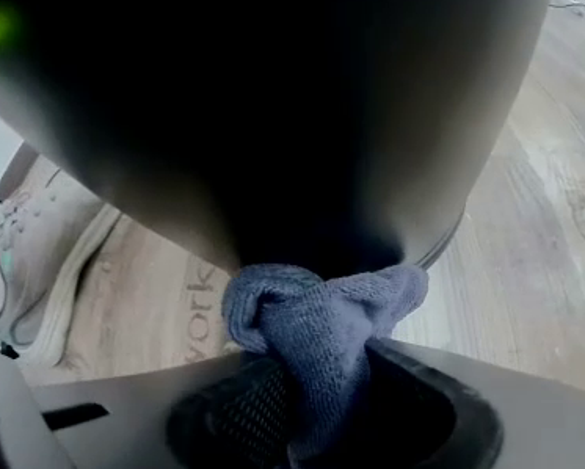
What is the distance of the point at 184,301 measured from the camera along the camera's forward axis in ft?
0.595

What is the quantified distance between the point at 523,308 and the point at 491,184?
0.274ft

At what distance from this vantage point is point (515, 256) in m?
0.101

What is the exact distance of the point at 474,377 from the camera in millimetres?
52

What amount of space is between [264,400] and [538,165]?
0.714 feet

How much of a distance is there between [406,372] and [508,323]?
81 millimetres

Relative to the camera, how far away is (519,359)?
0.082m

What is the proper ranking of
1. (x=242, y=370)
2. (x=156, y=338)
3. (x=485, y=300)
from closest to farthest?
(x=242, y=370) < (x=485, y=300) < (x=156, y=338)

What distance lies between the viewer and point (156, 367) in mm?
167

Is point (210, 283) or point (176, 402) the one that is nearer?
point (176, 402)

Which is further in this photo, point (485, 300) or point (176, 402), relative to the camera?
point (485, 300)

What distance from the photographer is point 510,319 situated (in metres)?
0.091

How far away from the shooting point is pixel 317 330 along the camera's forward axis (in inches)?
3.07

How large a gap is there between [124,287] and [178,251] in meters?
0.077

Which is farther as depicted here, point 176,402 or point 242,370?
point 242,370

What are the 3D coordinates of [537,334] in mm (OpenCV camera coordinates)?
(127, 57, 81)

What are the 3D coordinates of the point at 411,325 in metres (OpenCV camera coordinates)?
(0.063, 0.050, 0.114)

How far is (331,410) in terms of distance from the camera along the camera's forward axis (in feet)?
0.248

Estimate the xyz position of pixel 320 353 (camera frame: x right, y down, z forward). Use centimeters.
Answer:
(0.9, 4.1, 7.7)

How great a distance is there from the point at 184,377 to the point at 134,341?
0.162m

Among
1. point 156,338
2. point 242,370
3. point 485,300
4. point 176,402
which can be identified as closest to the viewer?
point 176,402

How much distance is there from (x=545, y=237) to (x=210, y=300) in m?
0.230

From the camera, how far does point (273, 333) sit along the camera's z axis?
8.4 cm
